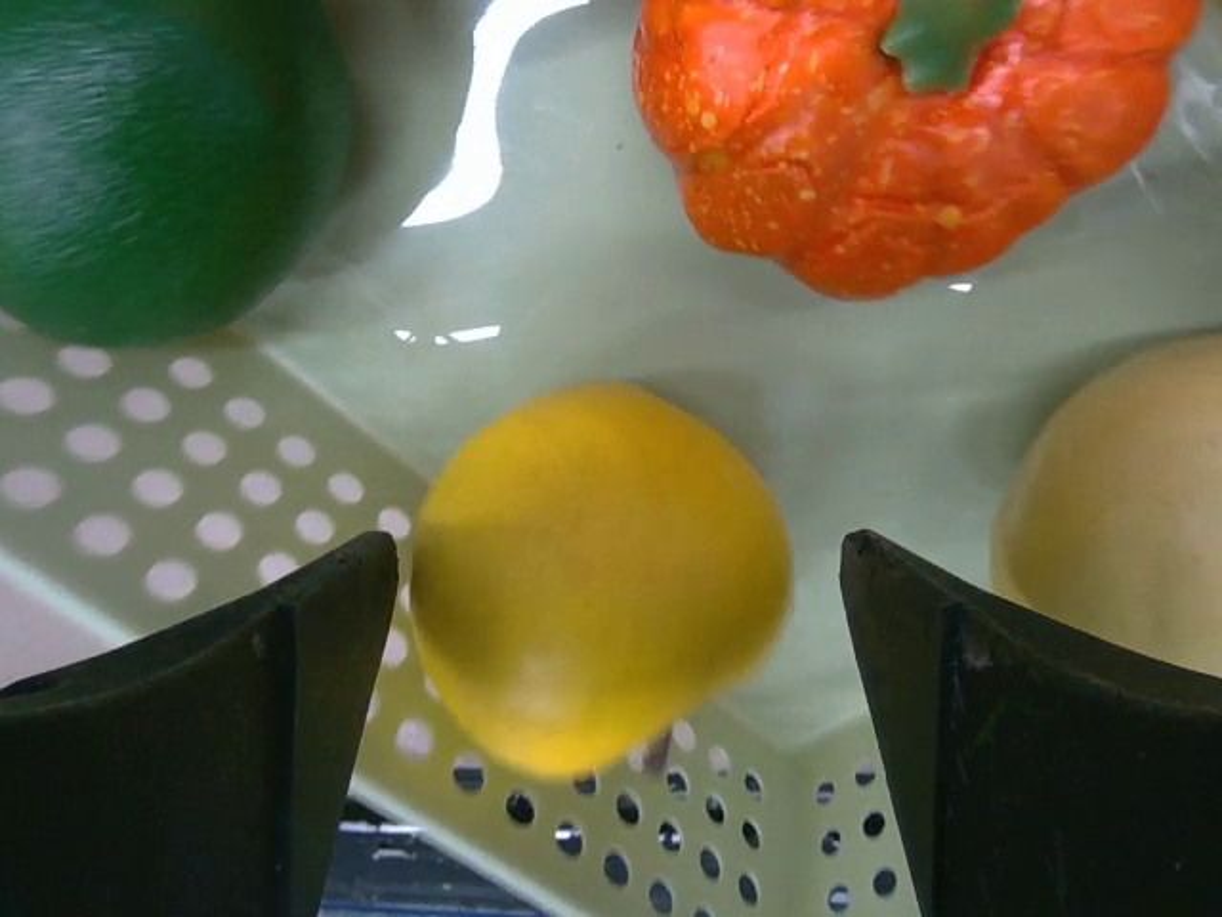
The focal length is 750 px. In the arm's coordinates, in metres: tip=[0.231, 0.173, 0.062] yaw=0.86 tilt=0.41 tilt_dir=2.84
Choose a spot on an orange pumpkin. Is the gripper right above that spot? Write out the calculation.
Orange pumpkin: at (898, 134)
Where the gripper would land: (618, 548)
Gap right in the image ~ 0.041 m
Gap up in the image ~ 0.077 m
Image right, in the arm's axes = (cos(yaw), sin(yaw)) = (cos(0.86), sin(0.86)) = (0.652, 0.758)
Image up, in the arm's axes = (-sin(yaw), cos(yaw)) = (-0.758, 0.652)
Move = gap right * image right + gap up * image up = 0.041 * (0.652, 0.758) + 0.077 * (-0.758, 0.652) = (-0.032, 0.081) m
New position = tip + move = (0.231, 0.173) + (-0.032, 0.081) = (0.199, 0.254) m
Distance to move = sqrt((-0.032)**2 + 0.081**2) = 0.087 m
Lined up (within 0.02 m)? 0.087 >= 0.02, so no
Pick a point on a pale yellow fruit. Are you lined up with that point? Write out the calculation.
Pale yellow fruit: at (1127, 516)
Where the gripper would land: (618, 548)
Gap right in the image ~ 0.085 m
Gap up in the image ~ 0.022 m
Image right, in the arm's axes = (cos(yaw), sin(yaw)) = (cos(0.86), sin(0.86)) = (0.652, 0.758)
Image up, in the arm's axes = (-sin(yaw), cos(yaw)) = (-0.758, 0.652)
Move = gap right * image right + gap up * image up = 0.085 * (0.652, 0.758) + 0.022 * (-0.758, 0.652) = (0.039, 0.079) m
New position = tip + move = (0.231, 0.173) + (0.039, 0.079) = (0.270, 0.252) m
Distance to move = sqrt(0.039**2 + 0.079**2) = 0.088 m
Lined up (within 0.02 m)? 0.088 >= 0.02, so no
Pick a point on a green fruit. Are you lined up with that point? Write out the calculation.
Green fruit: at (153, 153)
Where the gripper would land: (618, 548)
Gap right in the image ~ -0.069 m
Gap up in the image ~ 0.074 m
Image right, in the arm's axes = (cos(yaw), sin(yaw)) = (cos(0.86), sin(0.86)) = (0.652, 0.758)
Image up, in the arm's axes = (-sin(yaw), cos(yaw)) = (-0.758, 0.652)
Move = gap right * image right + gap up * image up = -0.069 * (0.652, 0.758) + 0.074 * (-0.758, 0.652) = (-0.101, -0.004) m
New position = tip + move = (0.231, 0.173) + (-0.101, -0.004) = (0.130, 0.169) m
Distance to move = sqrt((-0.101)**2 + (-0.004)**2) = 0.101 m
Lined up (within 0.02 m)? 0.101 >= 0.02, so no
